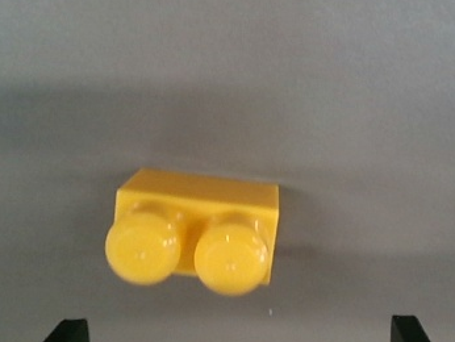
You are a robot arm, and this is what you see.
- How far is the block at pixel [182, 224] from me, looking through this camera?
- Depth: 7.5 inches.
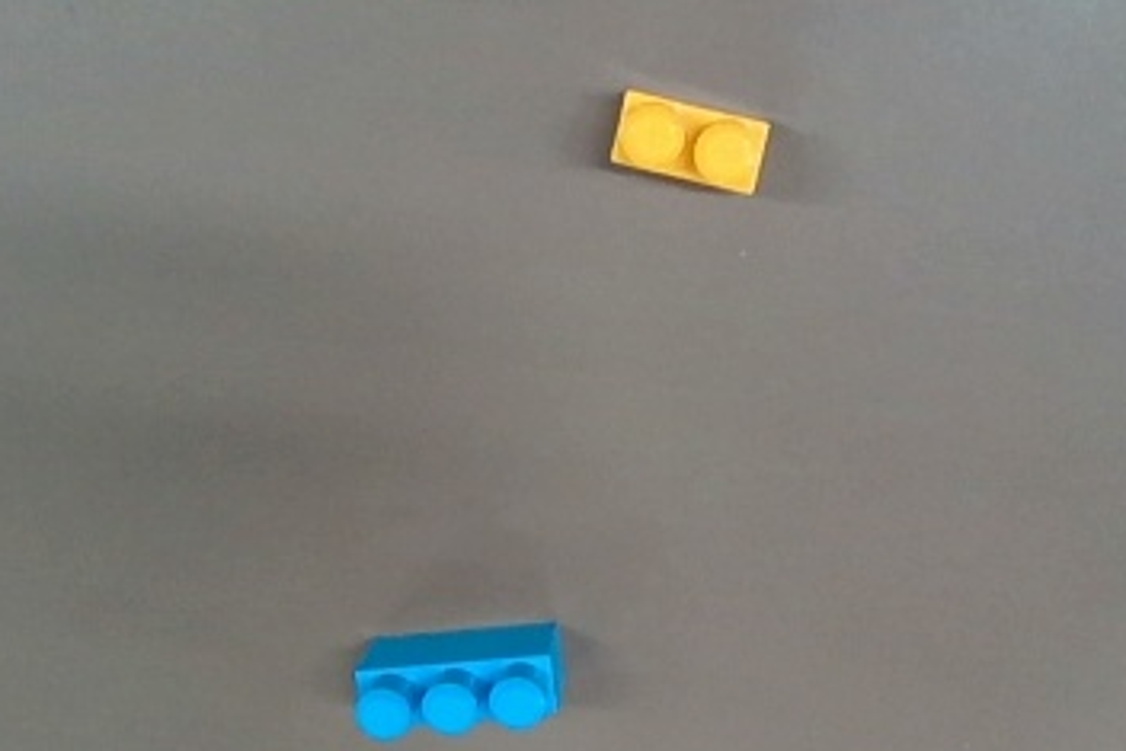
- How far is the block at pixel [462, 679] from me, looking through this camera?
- Depth: 23.2 inches.
